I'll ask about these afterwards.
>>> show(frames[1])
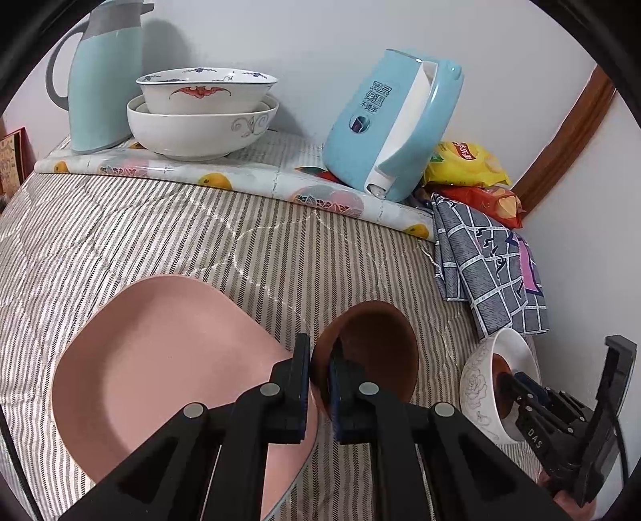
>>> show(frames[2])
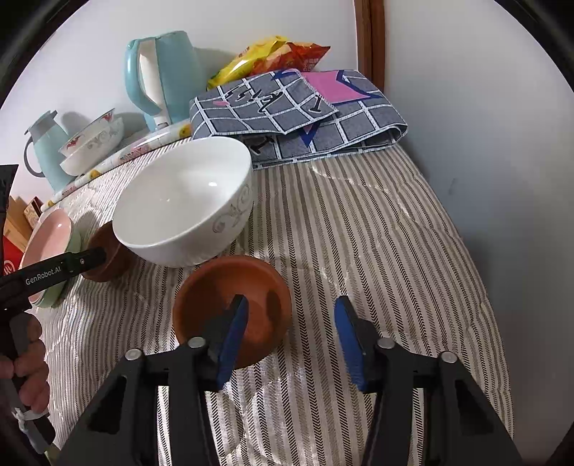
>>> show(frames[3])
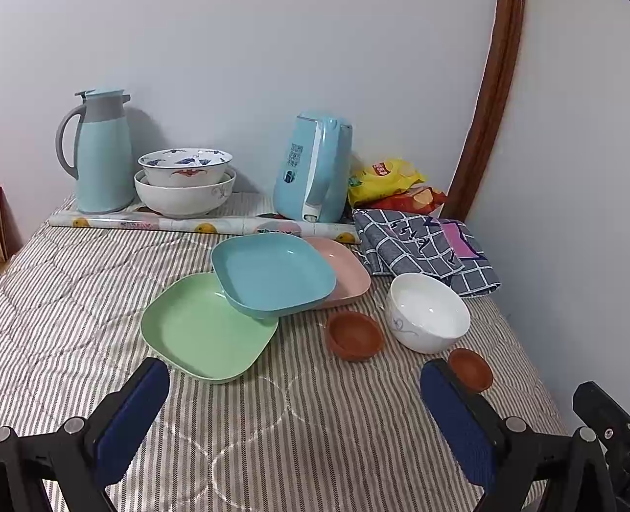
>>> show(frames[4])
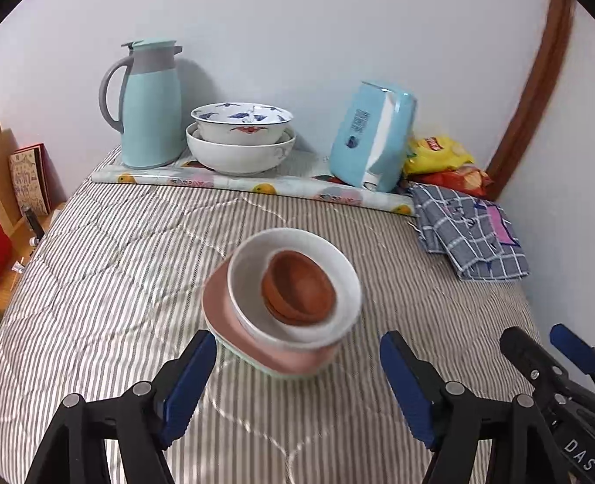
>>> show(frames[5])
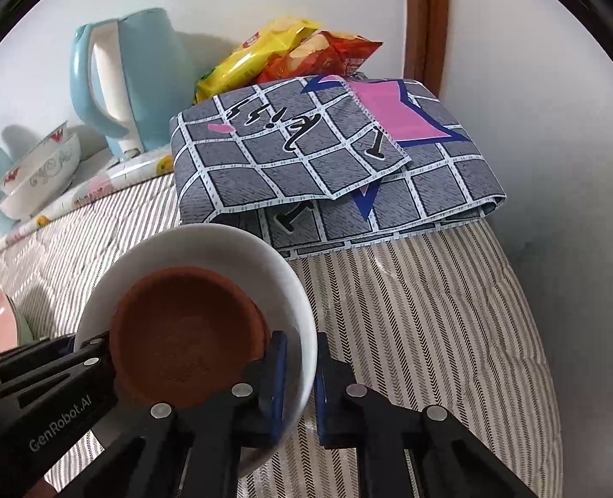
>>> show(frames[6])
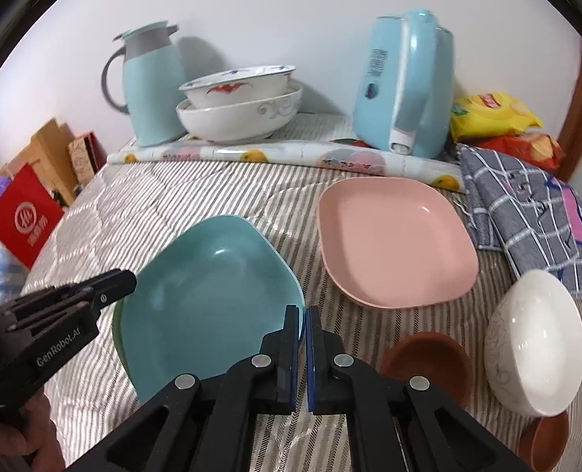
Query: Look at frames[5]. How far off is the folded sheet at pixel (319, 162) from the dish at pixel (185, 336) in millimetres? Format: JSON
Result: {"result_mm": 152}
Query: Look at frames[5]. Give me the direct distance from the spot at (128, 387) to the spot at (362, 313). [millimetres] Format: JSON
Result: {"result_mm": 136}
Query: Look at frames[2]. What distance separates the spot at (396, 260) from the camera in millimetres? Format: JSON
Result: {"result_mm": 156}
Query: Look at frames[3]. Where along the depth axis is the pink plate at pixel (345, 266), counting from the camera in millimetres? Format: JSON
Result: {"result_mm": 473}
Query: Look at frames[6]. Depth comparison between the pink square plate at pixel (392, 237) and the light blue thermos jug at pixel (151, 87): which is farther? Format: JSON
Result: {"result": "light blue thermos jug"}
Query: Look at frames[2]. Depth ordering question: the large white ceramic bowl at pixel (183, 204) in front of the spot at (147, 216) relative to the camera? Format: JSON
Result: {"result": false}
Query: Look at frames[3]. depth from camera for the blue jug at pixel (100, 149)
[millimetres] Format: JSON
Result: {"result_mm": 417}
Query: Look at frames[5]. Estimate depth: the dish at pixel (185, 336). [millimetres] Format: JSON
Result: {"result_mm": 112}
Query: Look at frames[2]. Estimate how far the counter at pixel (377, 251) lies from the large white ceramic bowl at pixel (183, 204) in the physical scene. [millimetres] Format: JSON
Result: {"result_mm": 175}
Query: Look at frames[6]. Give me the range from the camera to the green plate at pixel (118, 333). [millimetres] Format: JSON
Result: {"result_mm": 142}
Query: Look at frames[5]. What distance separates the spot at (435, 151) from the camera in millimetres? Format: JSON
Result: {"result_mm": 187}
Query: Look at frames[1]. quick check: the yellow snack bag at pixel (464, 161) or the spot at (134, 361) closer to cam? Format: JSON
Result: {"result": "spot at (134, 361)"}
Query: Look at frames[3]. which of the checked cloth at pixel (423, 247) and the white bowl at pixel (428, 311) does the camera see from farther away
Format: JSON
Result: {"result": "checked cloth"}
